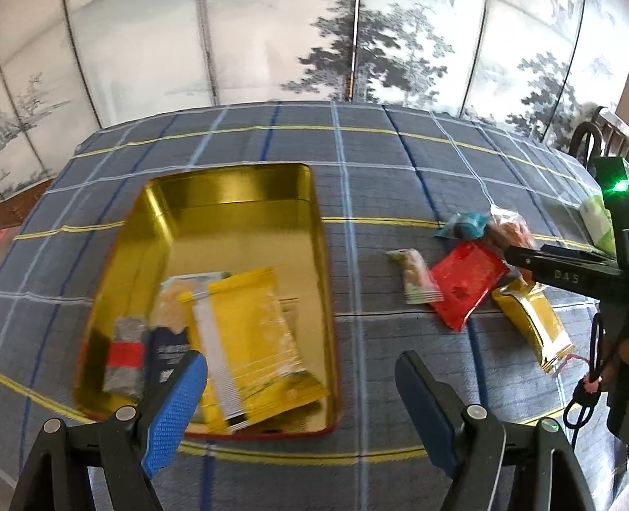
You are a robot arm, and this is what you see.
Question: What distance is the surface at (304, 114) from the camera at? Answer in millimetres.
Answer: 463 mm

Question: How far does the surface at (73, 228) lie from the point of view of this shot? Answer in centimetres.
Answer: 28.1 cm

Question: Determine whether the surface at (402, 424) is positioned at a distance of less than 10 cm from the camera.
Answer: No

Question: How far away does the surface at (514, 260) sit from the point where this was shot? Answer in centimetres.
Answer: 21.9 cm

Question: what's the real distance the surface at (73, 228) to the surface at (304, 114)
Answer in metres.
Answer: 0.412 m

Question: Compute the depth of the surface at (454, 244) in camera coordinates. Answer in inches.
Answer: 10.9 in

